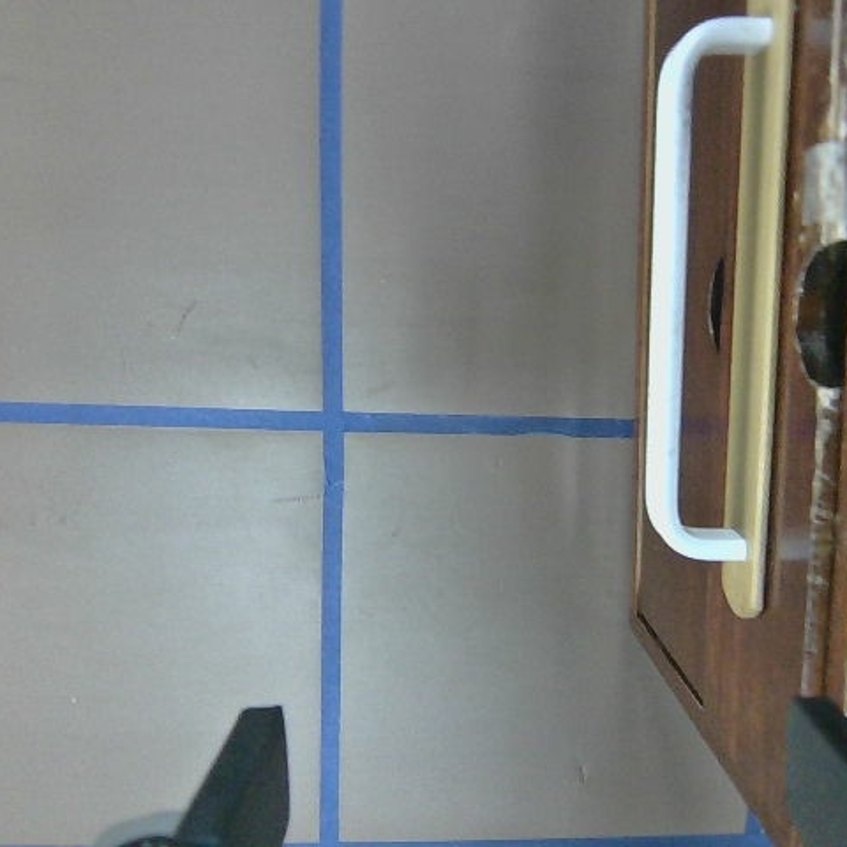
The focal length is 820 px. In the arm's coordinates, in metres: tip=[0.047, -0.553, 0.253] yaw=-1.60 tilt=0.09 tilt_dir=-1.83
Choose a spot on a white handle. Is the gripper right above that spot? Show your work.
White handle: at (722, 36)
Where the gripper would land: (450, 471)
Gap right in the image ≈ 0.076 m
Gap up in the image ≈ 0.160 m
Image right, in the arm's axes = (cos(yaw), sin(yaw)) = (cos(-1.60), sin(-1.60)) = (-0.029, -1.000)
Image up, in the arm's axes = (-sin(yaw), cos(yaw)) = (1.000, -0.029)
Move = gap right × image right + gap up × image up = 0.076 × (-0.029, -1.000) + 0.160 × (1.000, -0.029) = (0.158, -0.081) m
New position = tip + move = (0.047, -0.553) + (0.158, -0.081) = (0.205, -0.634) m
Distance to move = √(0.158² + (-0.081)²) = 0.178 m
Lined up (within 0.02 m)? 0.178 ≥ 0.02, so no
